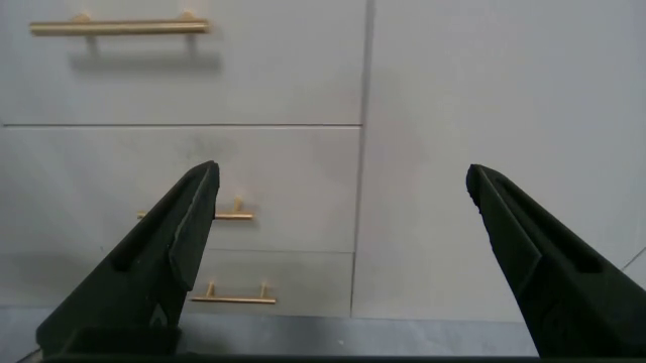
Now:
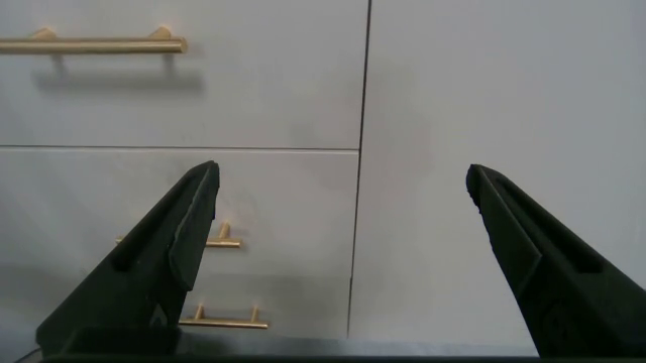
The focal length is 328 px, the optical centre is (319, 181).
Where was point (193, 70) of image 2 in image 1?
[212, 50]
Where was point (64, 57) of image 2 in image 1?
[97, 39]
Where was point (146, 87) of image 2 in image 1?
[170, 67]
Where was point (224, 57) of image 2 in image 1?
[241, 39]
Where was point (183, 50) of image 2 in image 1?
[206, 31]
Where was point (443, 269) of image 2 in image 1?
[441, 246]
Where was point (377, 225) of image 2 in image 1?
[378, 201]
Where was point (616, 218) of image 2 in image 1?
[601, 193]
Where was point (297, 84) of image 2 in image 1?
[306, 63]
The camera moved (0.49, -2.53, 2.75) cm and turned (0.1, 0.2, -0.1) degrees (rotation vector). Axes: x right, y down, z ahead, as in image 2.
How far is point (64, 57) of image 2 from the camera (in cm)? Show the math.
Match in image 1: (97, 39)
Lens distortion: small
Without the rotation = (97, 39) rotated by (-0.1, -0.2, 0.1) degrees = (96, 39)
Shift in x = 96 − 64 = 32 px
Pixels from centre = 96 − 319 = -223 px
Depth = (focal length × move right − pixels from centre × move ahead) / shift = (328 × 0.49 − (-223) × 2.75) / 32 = (160.72 − (-613.25)) / 32 = 773.97 / 32 = 24.2 cm
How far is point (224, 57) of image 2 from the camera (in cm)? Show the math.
Match in image 1: (241, 39)
Lens distortion: small
Without the rotation = (241, 39) rotated by (-0.1, -0.2, 0.1) degrees = (240, 39)
Shift in y = 39 − 57 = -18 px
Pixels from centre = 39 − 181 = -142 px
Depth = (focal length × move down − pixels from centre × move ahead) / shift = (328 × (-2.53) − (-142) × 2.75) / (-18) = (-829.84 − (-390.5)) / (-18) = -439.34 / (-18) = 24.4 cm
